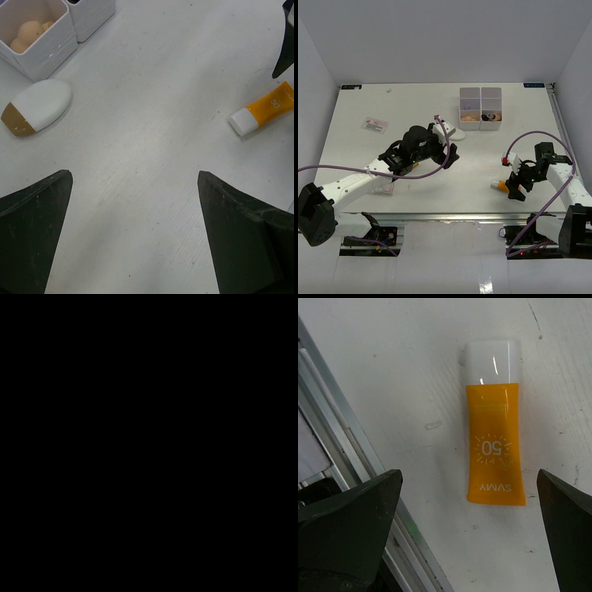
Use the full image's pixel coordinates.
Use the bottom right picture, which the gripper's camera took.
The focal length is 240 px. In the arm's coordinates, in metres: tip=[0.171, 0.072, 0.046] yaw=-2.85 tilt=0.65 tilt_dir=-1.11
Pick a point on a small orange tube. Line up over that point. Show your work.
Small orange tube: at (495, 438)
Spot straight below the gripper: (474, 463)
Error right in the picture: about 0.014 m
Error up in the picture: about 0.020 m
Picture right, in the arm's axes = (cos(yaw), sin(yaw)) = (cos(-2.85), sin(-2.85)) = (-0.958, -0.287)
Picture up, in the arm's axes = (-sin(yaw), cos(yaw)) = (0.287, -0.958)
Move = error right * picture right + error up * picture up = 0.014 * (-0.958, -0.287) + 0.020 * (0.287, -0.958) = (-0.008, -0.023) m
Goal = tip + move = (0.171, 0.072) + (-0.008, -0.023) = (0.163, 0.049) m
Distance to move = sqrt((-0.008)^2 + (-0.023)^2) = 0.024 m
Lined up before moving (within 0.02 m)? 0.024 >= 0.02, so no
